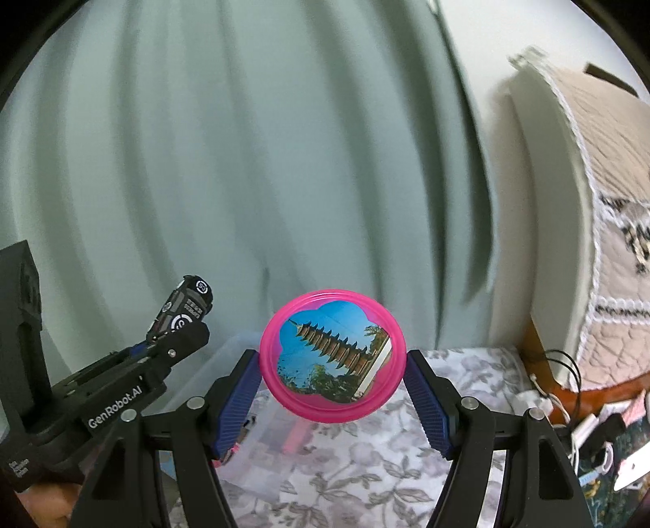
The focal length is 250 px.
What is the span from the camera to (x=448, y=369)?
468 millimetres

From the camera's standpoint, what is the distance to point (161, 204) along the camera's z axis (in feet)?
1.38

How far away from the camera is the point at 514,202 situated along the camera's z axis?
31.9 cm

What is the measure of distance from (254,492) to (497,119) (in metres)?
0.71

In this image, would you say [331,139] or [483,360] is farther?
[483,360]

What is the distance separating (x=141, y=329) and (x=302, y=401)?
455 millimetres

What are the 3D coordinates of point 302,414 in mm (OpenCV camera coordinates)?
(-11, 55, 96)

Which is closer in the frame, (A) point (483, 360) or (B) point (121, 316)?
(B) point (121, 316)

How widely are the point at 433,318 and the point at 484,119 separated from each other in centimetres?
38.6

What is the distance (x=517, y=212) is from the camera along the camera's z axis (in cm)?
32.3

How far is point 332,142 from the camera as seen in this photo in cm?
38.8

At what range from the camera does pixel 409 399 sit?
43.2cm

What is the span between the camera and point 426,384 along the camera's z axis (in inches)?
3.40

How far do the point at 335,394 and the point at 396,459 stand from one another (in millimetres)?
338

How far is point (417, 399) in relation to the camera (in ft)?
0.31

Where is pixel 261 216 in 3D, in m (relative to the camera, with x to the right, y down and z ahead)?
(-0.133, -0.135, 0.456)

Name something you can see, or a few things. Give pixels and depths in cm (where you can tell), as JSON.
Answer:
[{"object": "container", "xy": [244, 345]}, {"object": "round pink disc", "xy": [332, 358], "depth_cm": 11.0}, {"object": "quilted headboard", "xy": [609, 244]}]
